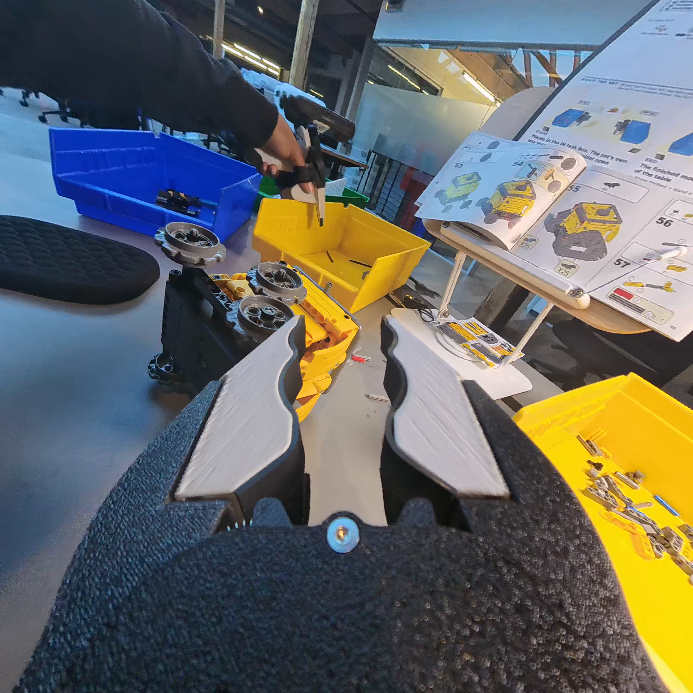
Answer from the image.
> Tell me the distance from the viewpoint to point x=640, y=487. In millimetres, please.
~346 millimetres
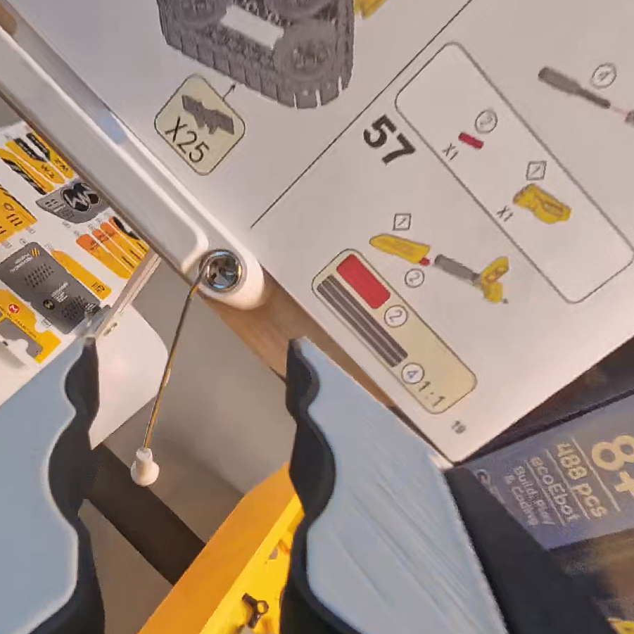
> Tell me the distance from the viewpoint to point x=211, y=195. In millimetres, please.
~156 millimetres
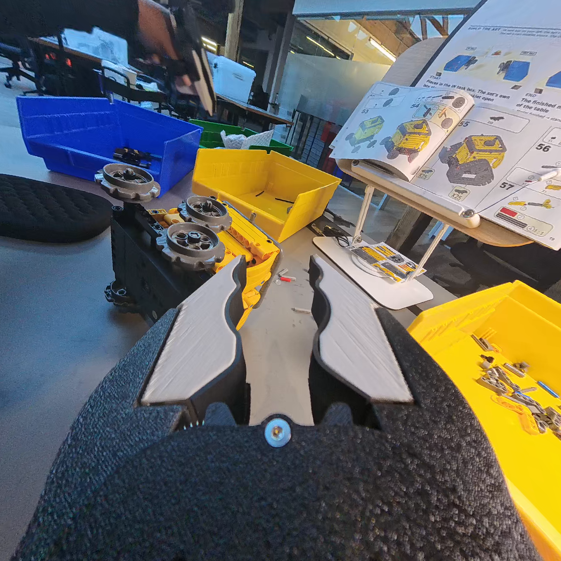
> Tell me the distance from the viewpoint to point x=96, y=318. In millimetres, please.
~221 millimetres
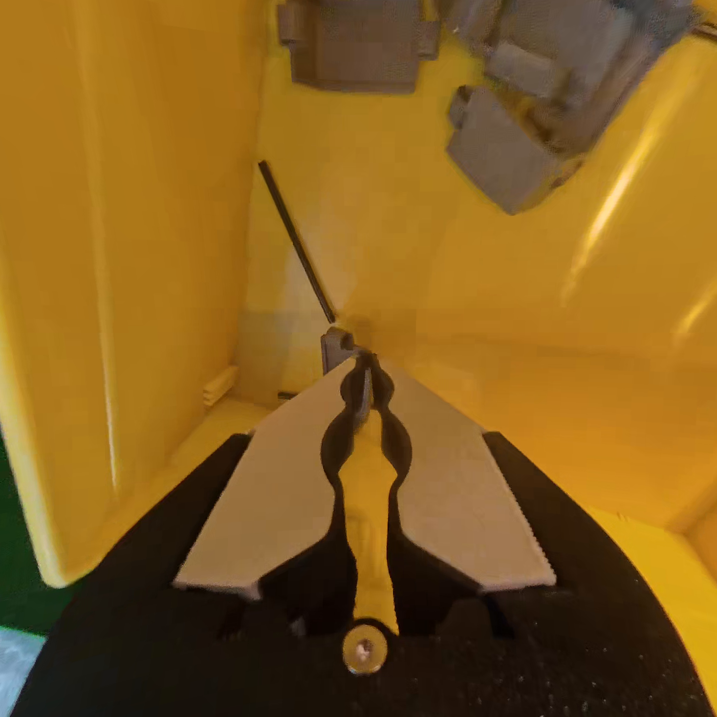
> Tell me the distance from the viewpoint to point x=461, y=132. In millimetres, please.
~134 millimetres
